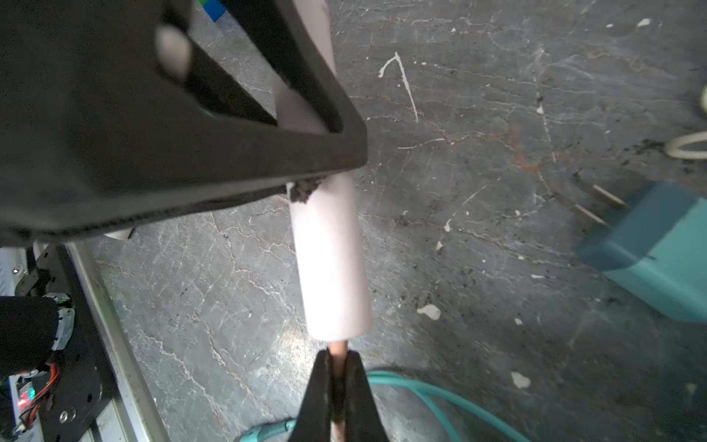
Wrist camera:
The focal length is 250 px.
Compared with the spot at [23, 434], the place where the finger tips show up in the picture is higher.
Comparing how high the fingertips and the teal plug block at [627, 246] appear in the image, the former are lower.
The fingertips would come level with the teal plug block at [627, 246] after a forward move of 1.2 in.
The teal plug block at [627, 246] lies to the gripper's right.
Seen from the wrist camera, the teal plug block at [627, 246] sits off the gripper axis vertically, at 1.2 in up.
